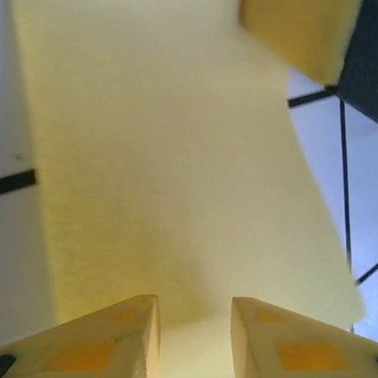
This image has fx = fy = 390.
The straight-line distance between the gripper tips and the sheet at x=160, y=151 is 4.7 centimetres.
